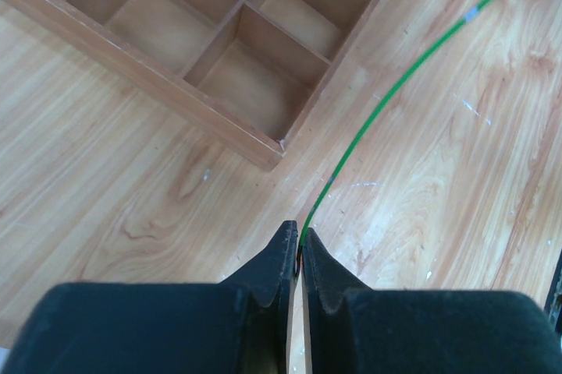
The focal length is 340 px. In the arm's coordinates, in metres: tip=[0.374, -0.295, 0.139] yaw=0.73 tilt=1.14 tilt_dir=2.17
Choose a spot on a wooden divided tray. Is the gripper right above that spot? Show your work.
Wooden divided tray: at (232, 58)
Where the gripper would land: (256, 251)
Offset right in the image: about -0.030 m
Offset up in the image: about 0.161 m
Image right, in the arm's axes = (cos(yaw), sin(yaw)) = (cos(0.73), sin(0.73)) = (0.745, 0.667)
Image up, in the arm's axes = (-sin(yaw), cos(yaw)) = (-0.667, 0.745)
Move = offset right * image right + offset up * image up = -0.030 * (0.745, 0.667) + 0.161 * (-0.667, 0.745) = (-0.130, 0.100) m
Target = tip + move = (0.374, -0.295) + (-0.130, 0.100) = (0.244, -0.195) m
Length of the move = sqrt((-0.130)^2 + 0.100^2) = 0.164 m
Lined up (within 0.02 m)? 0.164 >= 0.02, so no
